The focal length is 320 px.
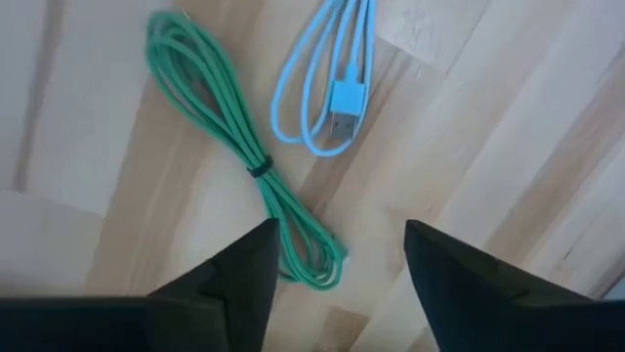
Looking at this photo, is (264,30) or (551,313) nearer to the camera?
(551,313)

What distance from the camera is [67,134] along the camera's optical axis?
163mm

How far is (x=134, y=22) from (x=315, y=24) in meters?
0.09

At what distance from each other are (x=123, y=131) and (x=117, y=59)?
1.41 inches

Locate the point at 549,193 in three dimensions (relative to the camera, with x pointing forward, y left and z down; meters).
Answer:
(0.195, -0.147, 0.010)

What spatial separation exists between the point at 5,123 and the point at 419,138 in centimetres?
21.7

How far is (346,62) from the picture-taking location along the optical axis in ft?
0.52

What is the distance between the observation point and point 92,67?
0.502ft

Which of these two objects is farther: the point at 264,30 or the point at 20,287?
the point at 20,287

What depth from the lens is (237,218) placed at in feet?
0.61

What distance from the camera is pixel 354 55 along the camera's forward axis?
0.515 feet

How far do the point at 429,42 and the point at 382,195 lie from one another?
0.281ft

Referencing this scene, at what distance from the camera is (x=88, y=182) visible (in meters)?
0.17

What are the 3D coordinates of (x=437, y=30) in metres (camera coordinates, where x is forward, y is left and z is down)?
(0.157, -0.062, -0.073)

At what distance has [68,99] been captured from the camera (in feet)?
0.52

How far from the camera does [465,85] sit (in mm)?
168

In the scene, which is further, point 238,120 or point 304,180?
point 304,180
